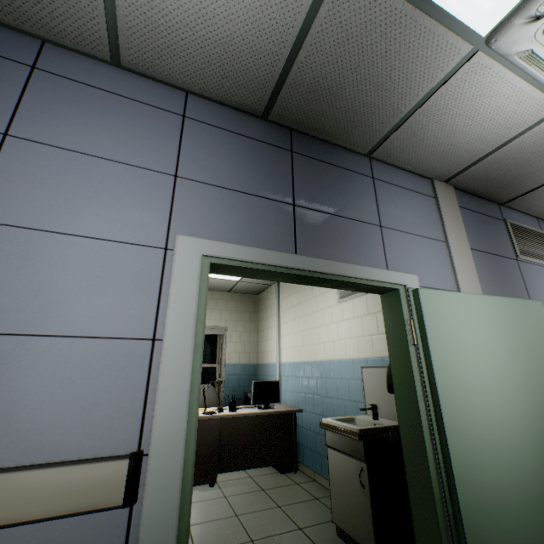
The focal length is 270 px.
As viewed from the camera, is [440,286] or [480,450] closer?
[480,450]

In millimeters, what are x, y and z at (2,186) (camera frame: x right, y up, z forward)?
(-1279, 406, 1293)

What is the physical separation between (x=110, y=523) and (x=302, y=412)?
3728 millimetres

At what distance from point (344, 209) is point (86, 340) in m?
1.88

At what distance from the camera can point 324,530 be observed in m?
2.63

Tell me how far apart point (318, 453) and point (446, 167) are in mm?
3933

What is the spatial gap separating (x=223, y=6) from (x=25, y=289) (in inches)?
67.8

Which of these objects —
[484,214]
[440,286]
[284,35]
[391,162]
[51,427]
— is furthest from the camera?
[484,214]

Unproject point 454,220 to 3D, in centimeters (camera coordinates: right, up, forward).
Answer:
(180, 51, 269)

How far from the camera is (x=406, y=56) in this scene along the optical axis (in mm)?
1679

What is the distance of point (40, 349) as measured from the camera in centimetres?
116

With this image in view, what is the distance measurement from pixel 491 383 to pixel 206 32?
298cm

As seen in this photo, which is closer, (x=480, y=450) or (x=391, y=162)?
(x=480, y=450)

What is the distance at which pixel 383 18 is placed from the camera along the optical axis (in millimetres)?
1494

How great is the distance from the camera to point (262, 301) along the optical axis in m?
6.73

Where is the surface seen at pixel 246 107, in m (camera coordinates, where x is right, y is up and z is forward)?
(-0.19, 1.21, 2.00)

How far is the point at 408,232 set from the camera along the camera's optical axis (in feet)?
7.86

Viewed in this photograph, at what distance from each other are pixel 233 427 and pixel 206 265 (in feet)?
11.0

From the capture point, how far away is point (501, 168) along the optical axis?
263 centimetres

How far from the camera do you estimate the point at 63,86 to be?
1.57m

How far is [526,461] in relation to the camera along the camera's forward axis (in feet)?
6.11

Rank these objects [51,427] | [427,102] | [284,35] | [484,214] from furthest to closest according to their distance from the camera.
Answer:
[484,214] → [427,102] → [284,35] → [51,427]

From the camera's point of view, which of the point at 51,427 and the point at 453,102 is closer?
the point at 51,427
